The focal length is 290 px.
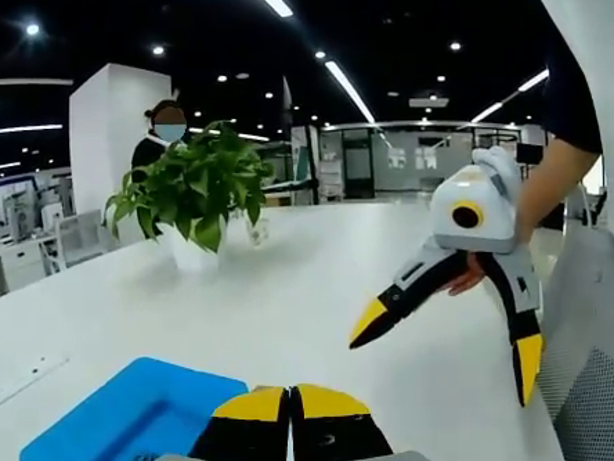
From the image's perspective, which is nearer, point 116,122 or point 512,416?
point 512,416

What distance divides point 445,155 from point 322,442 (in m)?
6.058

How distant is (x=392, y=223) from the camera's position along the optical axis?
3.522 feet

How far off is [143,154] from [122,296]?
1127 mm

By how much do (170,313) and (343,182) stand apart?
214.72 inches

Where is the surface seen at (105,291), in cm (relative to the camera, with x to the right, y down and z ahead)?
(-46.3, 13.3, 54.7)

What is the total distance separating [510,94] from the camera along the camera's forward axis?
427.0cm

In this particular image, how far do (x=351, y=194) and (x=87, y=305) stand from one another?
546.4 cm

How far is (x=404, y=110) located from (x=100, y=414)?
6179 millimetres

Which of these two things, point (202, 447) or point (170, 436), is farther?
point (170, 436)

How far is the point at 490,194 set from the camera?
19.3 cm

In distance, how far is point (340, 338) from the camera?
0.348m

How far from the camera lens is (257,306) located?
0.456 meters

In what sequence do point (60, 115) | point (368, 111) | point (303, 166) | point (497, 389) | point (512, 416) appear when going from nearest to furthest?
1. point (512, 416)
2. point (497, 389)
3. point (303, 166)
4. point (60, 115)
5. point (368, 111)

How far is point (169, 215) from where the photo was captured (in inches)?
20.92

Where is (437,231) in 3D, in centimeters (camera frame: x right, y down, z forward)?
(11.5, 0.0, 24.0)

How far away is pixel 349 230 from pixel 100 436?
3.041 feet

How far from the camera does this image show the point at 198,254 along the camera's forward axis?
641 millimetres

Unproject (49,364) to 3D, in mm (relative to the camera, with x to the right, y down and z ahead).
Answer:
(-362, 181, 256)

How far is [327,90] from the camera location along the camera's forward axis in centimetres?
494.8

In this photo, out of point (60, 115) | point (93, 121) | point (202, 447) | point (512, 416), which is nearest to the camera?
point (202, 447)

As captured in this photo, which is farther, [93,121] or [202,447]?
[93,121]

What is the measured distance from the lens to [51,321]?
1.253 ft
